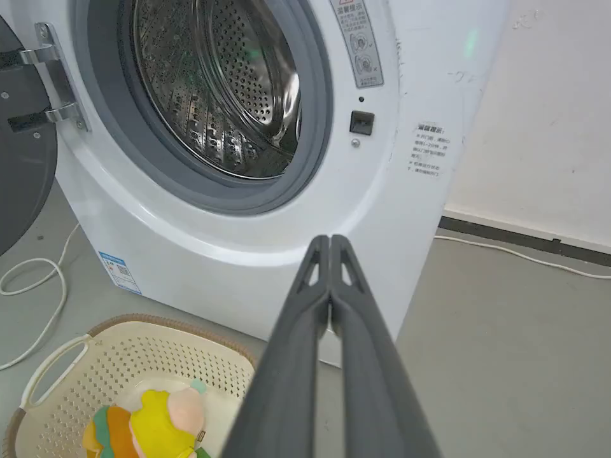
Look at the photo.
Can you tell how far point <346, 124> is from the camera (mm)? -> 311mm
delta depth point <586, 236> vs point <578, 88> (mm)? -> 166mm
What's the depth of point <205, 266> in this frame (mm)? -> 524mm
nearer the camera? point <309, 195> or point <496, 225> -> point <309, 195>
